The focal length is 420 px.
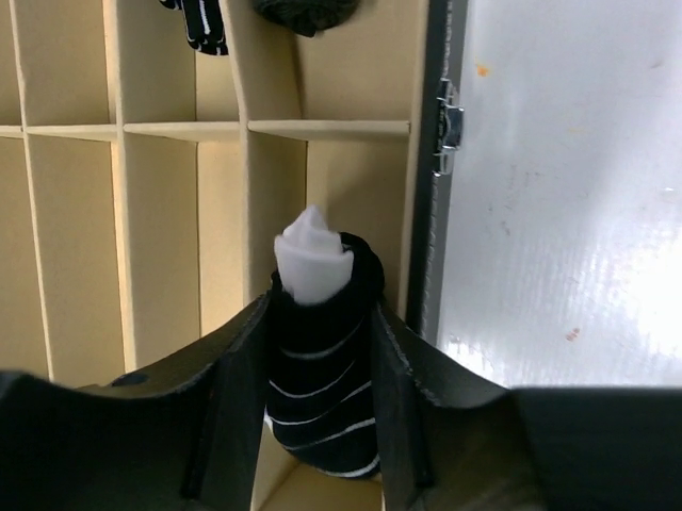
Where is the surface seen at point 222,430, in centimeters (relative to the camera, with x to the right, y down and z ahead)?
(-2.5, 3.6, 8.7)

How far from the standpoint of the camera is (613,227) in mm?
151

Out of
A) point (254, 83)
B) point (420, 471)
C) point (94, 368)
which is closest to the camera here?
point (420, 471)

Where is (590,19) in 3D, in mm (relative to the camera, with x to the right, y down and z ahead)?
(87, -82, 142)

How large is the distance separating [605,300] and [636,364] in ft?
0.089

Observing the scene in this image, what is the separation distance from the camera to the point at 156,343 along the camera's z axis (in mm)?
193

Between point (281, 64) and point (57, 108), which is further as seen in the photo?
point (57, 108)

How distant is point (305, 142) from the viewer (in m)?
0.180

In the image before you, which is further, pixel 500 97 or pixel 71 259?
pixel 71 259

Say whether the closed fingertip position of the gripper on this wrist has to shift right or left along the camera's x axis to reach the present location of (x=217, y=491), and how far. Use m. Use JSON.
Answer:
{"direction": "left", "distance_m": 0.019}

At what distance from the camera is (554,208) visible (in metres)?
0.157

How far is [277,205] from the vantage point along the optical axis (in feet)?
0.548

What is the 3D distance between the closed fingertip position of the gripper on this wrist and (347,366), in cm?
2.3

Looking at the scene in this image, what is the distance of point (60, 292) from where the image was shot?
20.7cm

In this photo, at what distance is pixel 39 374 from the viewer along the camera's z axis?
25.5 cm

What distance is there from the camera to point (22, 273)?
9.41 inches

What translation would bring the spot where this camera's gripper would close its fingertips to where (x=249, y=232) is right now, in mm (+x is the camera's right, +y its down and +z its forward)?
(-27, -27, 4)

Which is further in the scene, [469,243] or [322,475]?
[322,475]

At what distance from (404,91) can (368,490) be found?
171 millimetres

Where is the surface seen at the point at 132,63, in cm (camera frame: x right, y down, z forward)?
(-8.2, -7.7, 16.3)

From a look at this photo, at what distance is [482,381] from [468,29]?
136mm

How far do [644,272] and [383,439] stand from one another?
11.4 centimetres

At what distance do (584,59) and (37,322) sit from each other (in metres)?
0.309

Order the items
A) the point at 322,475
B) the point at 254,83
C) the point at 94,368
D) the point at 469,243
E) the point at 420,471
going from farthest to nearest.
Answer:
1. the point at 94,368
2. the point at 322,475
3. the point at 469,243
4. the point at 254,83
5. the point at 420,471

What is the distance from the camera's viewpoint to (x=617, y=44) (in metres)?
0.141

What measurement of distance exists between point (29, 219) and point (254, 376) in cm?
20.5

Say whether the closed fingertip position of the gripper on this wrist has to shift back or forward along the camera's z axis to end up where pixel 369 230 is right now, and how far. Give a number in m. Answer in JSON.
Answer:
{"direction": "forward", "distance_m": 0.031}
